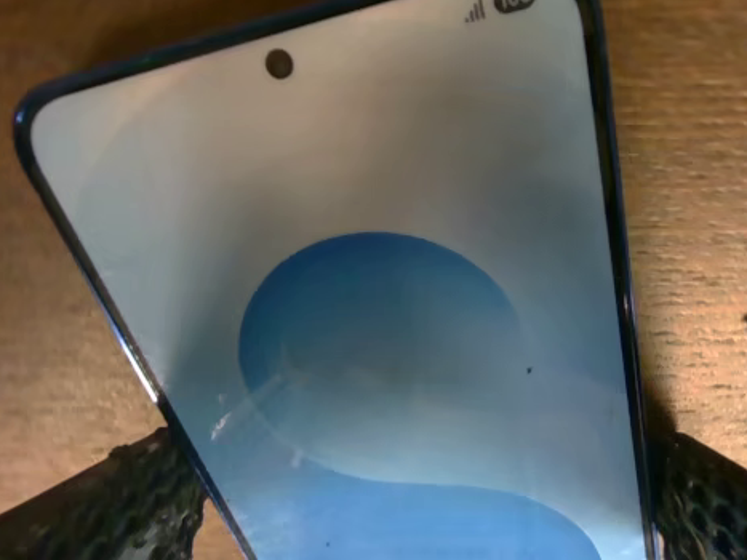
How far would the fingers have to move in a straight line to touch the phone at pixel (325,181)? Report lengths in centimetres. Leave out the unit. 5.5
